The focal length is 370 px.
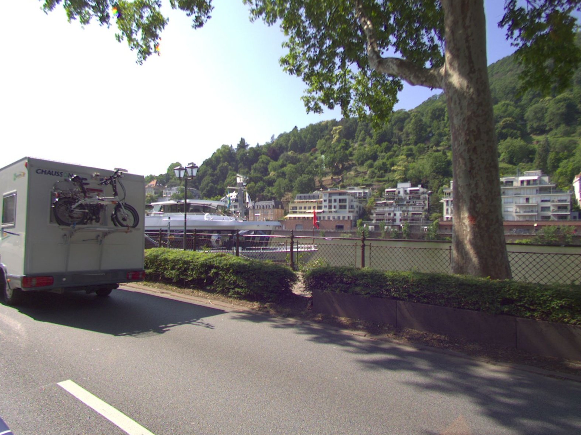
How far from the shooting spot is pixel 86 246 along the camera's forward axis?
18.9ft

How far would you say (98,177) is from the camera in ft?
18.8

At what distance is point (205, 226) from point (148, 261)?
23.1 metres

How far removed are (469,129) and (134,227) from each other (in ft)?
19.1

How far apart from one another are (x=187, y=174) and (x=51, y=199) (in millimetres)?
9089

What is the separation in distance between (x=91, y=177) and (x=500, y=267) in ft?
22.4

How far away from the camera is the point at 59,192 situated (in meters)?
5.58

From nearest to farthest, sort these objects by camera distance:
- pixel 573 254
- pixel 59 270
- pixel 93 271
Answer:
pixel 59 270, pixel 93 271, pixel 573 254

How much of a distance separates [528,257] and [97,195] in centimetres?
858

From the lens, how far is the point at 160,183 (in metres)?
7.11

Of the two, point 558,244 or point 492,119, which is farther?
point 558,244

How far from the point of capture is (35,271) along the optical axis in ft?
17.6

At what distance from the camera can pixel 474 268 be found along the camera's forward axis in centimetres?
653

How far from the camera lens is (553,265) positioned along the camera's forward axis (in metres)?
7.89

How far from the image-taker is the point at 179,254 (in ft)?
29.7

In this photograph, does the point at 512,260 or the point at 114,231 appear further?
the point at 512,260

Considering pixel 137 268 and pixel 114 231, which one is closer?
pixel 114 231

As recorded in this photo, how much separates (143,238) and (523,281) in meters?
6.02

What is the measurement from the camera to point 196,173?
14493mm

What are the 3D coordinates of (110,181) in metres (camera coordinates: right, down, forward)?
(-3.14, -0.61, 6.25)

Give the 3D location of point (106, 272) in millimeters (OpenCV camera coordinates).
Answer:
(-3156, 913, 6125)

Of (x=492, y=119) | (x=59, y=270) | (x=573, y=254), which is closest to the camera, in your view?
(x=59, y=270)

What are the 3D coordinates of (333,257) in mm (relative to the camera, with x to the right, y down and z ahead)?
(1247, 1180, 11158)
